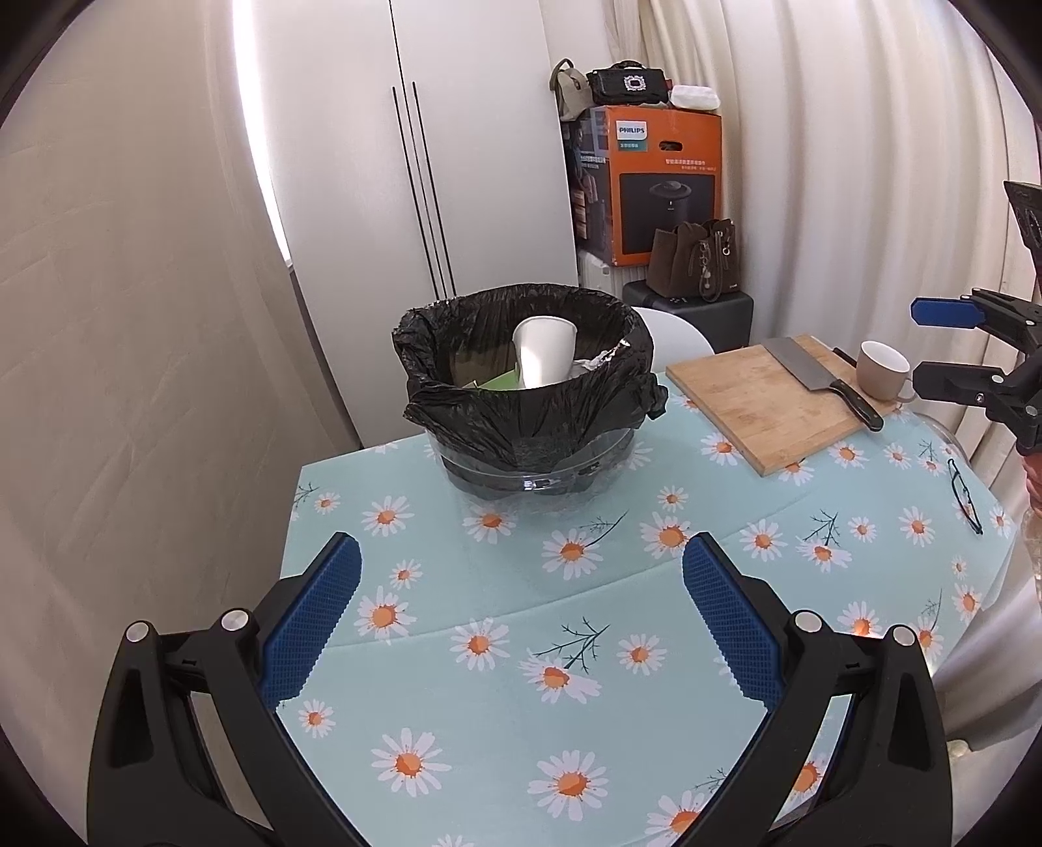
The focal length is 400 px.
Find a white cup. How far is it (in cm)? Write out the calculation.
Pixel: (544, 339)
Opposite edges: (516, 354), (575, 346)
Span in pixels = √((575 − 516)² + (354 − 346)²) = 60 px
Actual span ≈ 6.7 cm
Distance = focal length × actual span / span in pixels = 400 × 6.7 / 60 = 44.7 cm
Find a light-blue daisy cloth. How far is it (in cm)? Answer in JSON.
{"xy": [519, 677], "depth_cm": 29.5}
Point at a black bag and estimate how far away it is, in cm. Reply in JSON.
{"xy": [457, 342], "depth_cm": 48.3}
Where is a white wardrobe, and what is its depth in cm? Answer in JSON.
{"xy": [410, 118], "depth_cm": 97.5}
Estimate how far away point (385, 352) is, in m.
1.432
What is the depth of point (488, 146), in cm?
109.7
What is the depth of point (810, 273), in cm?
83.7
